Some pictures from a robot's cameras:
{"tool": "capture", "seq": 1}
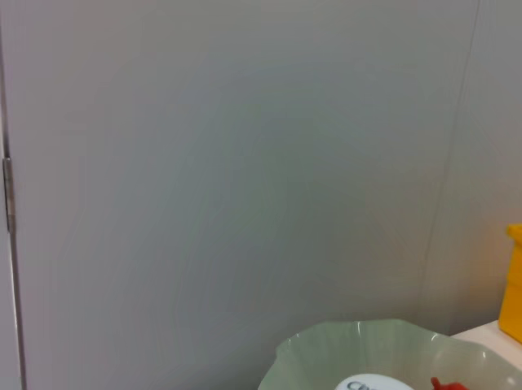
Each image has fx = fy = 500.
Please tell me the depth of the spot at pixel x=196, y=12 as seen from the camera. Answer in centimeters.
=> 32.2 cm.
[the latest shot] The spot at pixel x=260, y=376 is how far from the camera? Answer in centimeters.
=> 44.6 cm.
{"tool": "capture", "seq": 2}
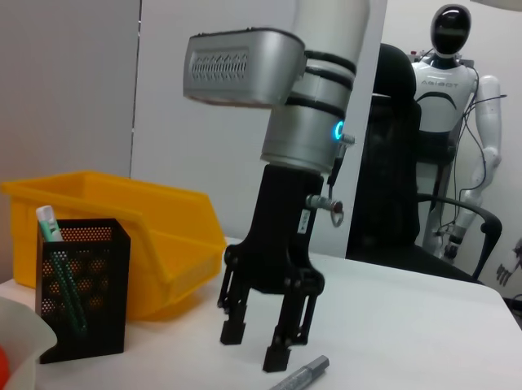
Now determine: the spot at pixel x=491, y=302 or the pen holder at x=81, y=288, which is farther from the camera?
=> The spot at pixel x=491, y=302.
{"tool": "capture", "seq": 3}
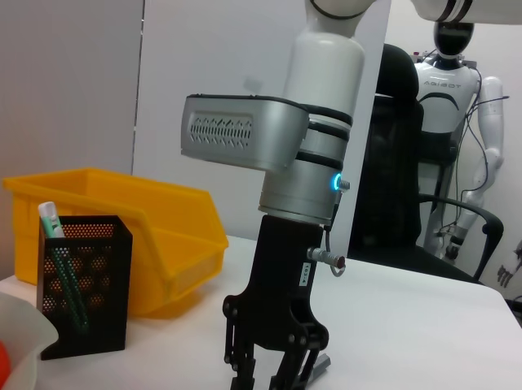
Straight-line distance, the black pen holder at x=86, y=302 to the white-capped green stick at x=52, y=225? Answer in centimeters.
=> 7.5 cm.
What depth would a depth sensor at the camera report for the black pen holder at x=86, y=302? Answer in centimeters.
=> 43.0 cm.
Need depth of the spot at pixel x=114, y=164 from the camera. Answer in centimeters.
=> 83.5 cm.
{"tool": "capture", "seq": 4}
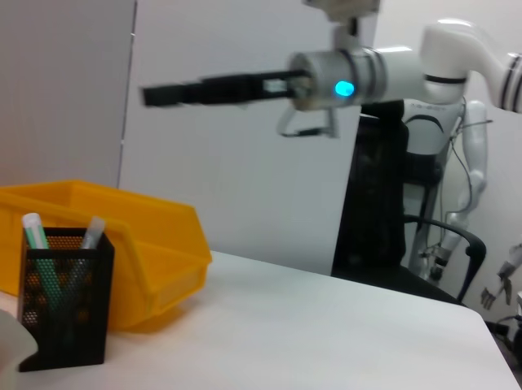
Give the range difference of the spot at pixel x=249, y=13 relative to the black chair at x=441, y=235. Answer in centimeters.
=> -155.7 cm.
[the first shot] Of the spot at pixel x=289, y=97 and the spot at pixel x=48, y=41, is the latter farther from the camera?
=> No.
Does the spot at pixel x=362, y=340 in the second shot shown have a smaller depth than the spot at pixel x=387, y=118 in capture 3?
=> Yes.
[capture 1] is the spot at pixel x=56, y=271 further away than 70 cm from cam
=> No.
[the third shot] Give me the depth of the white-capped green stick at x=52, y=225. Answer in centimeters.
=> 44.2 cm.
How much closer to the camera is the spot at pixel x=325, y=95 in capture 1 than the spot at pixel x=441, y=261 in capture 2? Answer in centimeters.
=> 143.7 cm.
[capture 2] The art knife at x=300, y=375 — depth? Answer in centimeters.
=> 43.0 cm.
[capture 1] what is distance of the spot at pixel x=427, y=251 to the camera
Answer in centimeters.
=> 51.4 cm.
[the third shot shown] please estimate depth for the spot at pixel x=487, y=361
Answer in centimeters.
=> 52.6 cm.
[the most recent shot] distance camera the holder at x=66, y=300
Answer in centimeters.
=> 42.8 cm.
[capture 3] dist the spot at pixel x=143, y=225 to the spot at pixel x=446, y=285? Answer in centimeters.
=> 48.4 cm.
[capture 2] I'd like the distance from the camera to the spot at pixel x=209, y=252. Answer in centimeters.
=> 57.4 cm.
